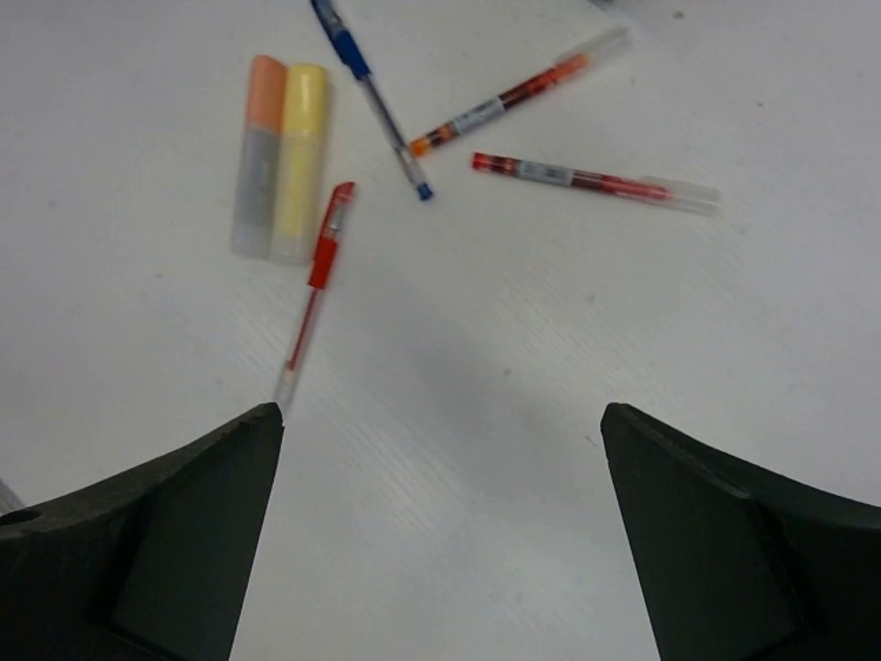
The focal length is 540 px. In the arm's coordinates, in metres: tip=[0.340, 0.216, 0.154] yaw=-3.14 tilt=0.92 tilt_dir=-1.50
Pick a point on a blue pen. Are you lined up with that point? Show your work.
Blue pen: pixel (377, 103)
Where the gripper would land, going straight down: (467, 395)
Gap right in the image ≈ -0.052 m
Gap up in the image ≈ 0.173 m
Image right, in the arm's axes = (cos(yaw), sin(yaw)) = (cos(-3.14), sin(-3.14)) = (-1.000, -0.002)
Image up, in the arm's axes = (-sin(yaw), cos(yaw)) = (0.002, -1.000)
Move = gap right * image right + gap up * image up = -0.052 * (-1.000, -0.002) + 0.173 * (0.002, -1.000) = (0.052, -0.173) m
New position = tip + move = (0.340, 0.216) + (0.052, -0.173) = (0.392, 0.043) m
Length of the move = sqrt(0.052^2 + (-0.173)^2) = 0.181 m
Lined up (within 0.02 m)? 0.181 >= 0.02, so no
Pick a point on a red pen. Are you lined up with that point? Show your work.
Red pen: pixel (314, 289)
Where the gripper would land, going straight down: (467, 395)
Gap right in the image ≈ -0.090 m
Gap up in the image ≈ 0.062 m
Image right, in the arm's axes = (cos(yaw), sin(yaw)) = (cos(-3.14), sin(-3.14)) = (-1.000, -0.002)
Image up, in the arm's axes = (-sin(yaw), cos(yaw)) = (0.002, -1.000)
Move = gap right * image right + gap up * image up = -0.090 * (-1.000, -0.002) + 0.062 * (0.002, -1.000) = (0.090, -0.062) m
New position = tip + move = (0.340, 0.216) + (0.090, -0.062) = (0.430, 0.154) m
Length of the move = sqrt(0.090^2 + (-0.062)^2) = 0.109 m
Lined up (within 0.02 m)? 0.109 >= 0.02, so no
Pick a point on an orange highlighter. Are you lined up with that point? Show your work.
Orange highlighter: pixel (259, 152)
Where the gripper would land, going straight down: (467, 395)
Gap right in the image ≈ -0.119 m
Gap up in the image ≈ 0.141 m
Image right, in the arm's axes = (cos(yaw), sin(yaw)) = (cos(-3.14), sin(-3.14)) = (-1.000, -0.002)
Image up, in the arm's axes = (-sin(yaw), cos(yaw)) = (0.002, -1.000)
Move = gap right * image right + gap up * image up = -0.119 * (-1.000, -0.002) + 0.141 * (0.002, -1.000) = (0.119, -0.141) m
New position = tip + move = (0.340, 0.216) + (0.119, -0.141) = (0.459, 0.075) m
Length of the move = sqrt(0.119^2 + (-0.141)^2) = 0.185 m
Lined up (within 0.02 m)? 0.185 >= 0.02, so no
